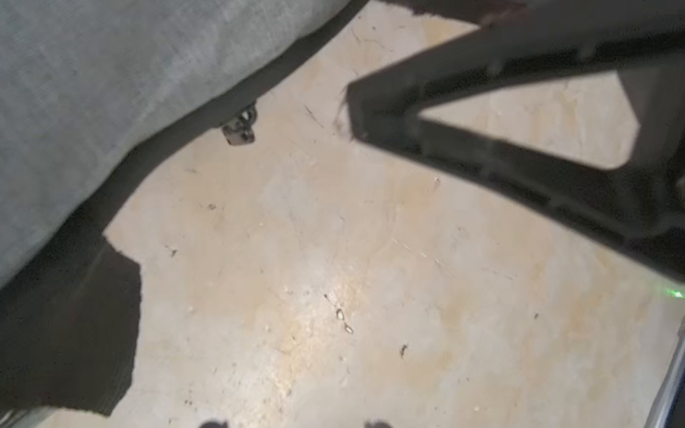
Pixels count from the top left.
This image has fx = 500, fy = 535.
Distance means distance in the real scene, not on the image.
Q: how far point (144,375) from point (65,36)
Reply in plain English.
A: Best guess: 4.5 in.
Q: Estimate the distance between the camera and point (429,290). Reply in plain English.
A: Roughly 9.3 in from the viewpoint.
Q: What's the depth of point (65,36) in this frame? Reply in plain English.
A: Depth: 3.7 in.
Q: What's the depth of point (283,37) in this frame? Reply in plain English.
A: I'd estimate 4.9 in.
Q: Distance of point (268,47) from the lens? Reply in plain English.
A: The camera is 4.9 in from point (268,47).
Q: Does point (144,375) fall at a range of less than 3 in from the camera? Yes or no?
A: No.
